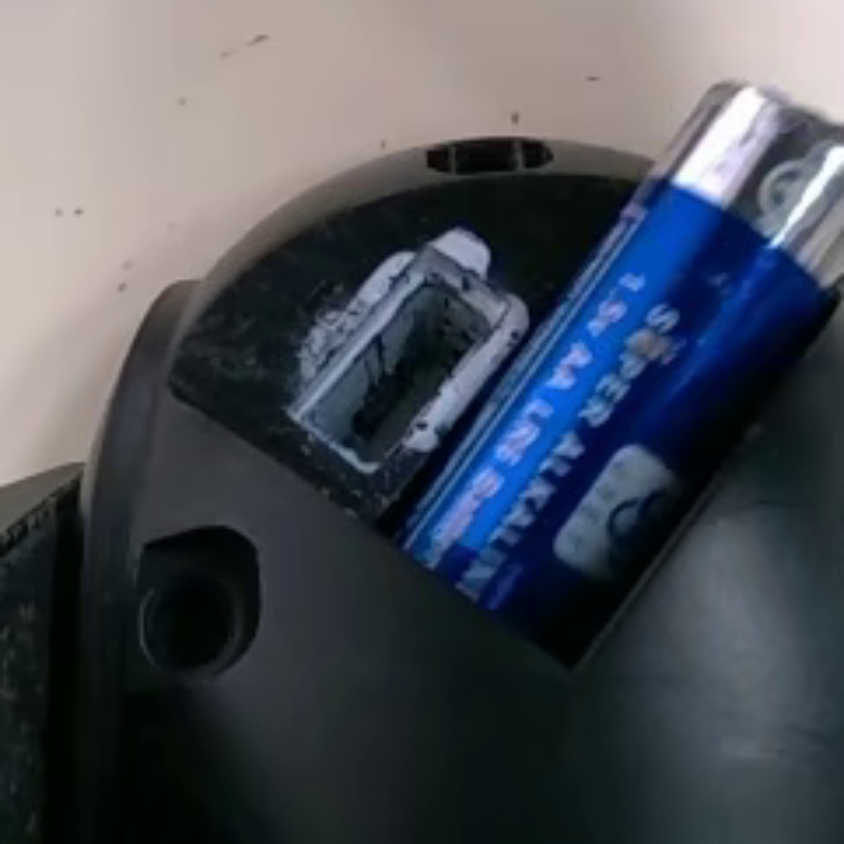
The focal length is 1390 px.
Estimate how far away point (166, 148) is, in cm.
11.4
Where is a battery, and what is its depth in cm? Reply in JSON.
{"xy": [642, 386], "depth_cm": 7.9}
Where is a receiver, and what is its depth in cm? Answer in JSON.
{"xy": [407, 358], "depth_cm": 8.3}
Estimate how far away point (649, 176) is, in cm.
8.7
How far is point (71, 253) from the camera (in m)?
0.111
